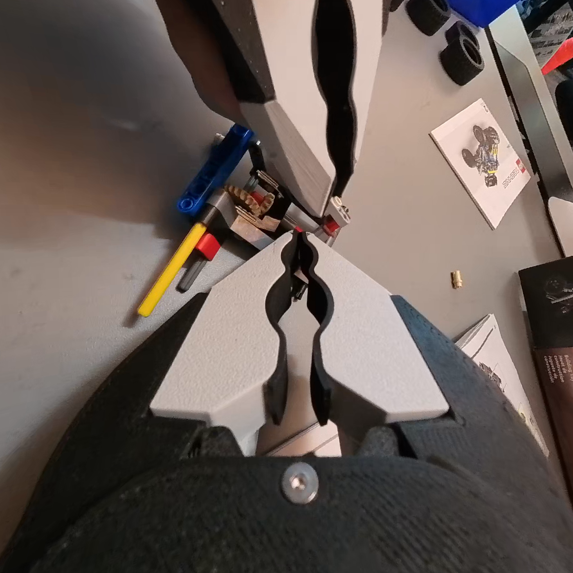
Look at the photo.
Q1. Where along the depth axis is the spot at pixel column 179, row 161, counting from the camera, in inches? Format: JSON
A1. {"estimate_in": 5.7}

Q2. Which is further off, the spot at pixel column 250, row 42 or the spot at pixel column 514, row 316? Format: JSON
A2. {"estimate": "spot at pixel column 514, row 316"}

Q3. Please report the distance between the lens and the spot at pixel column 105, row 214. In inches, please. Format: JSON
A3. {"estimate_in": 5.0}

Q4. Estimate how far from the lens the spot at pixel column 41, row 192 is. In inches, please. Format: JSON
A4. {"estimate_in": 4.6}

Q5. Distance of the spot at pixel column 10, row 435 from the lens, in inches? Format: JSON
A5. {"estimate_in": 4.0}

